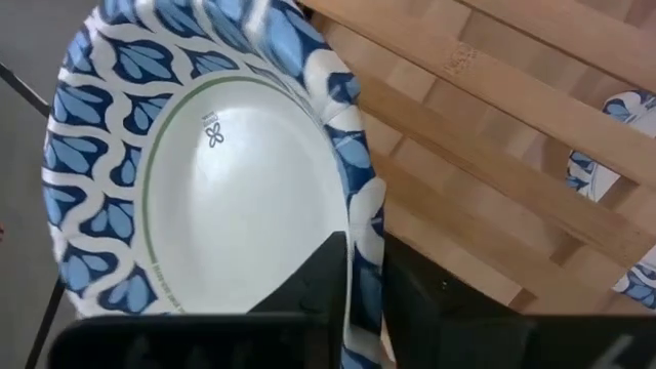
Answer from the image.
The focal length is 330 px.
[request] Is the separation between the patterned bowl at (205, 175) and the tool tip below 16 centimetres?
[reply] Yes
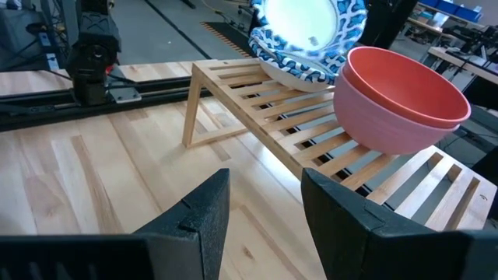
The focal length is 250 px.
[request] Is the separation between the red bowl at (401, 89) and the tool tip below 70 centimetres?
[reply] Yes
